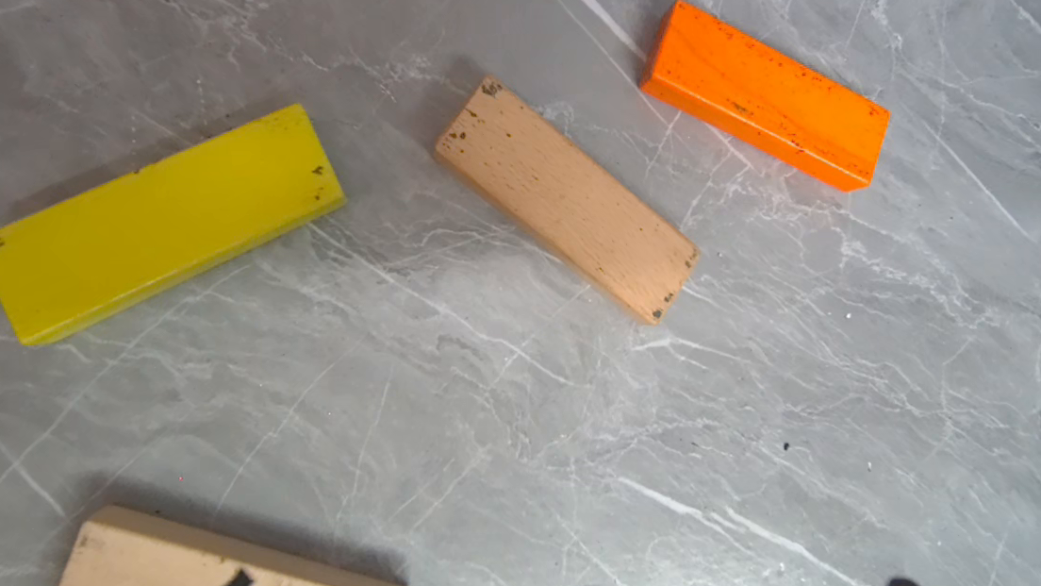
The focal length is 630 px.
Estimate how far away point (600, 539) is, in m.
0.210
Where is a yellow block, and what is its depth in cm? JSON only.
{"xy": [86, 258], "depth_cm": 17.1}
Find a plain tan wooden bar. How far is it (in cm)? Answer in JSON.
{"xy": [148, 568], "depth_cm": 16.9}
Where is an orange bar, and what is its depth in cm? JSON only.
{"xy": [720, 73], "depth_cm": 21.8}
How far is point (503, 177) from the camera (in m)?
0.198
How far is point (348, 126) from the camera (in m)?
0.203
